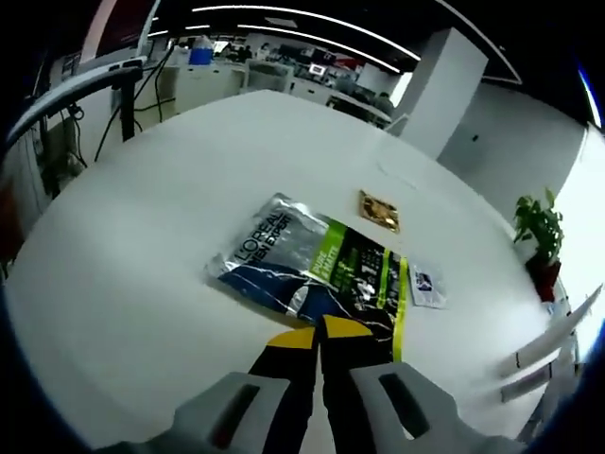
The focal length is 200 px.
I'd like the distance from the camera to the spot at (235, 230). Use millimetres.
167 mm
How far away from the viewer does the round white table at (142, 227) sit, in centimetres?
13.2 cm
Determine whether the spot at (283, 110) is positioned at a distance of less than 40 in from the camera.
yes
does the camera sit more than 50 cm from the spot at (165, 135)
no
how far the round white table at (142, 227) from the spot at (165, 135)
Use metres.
0.207 m
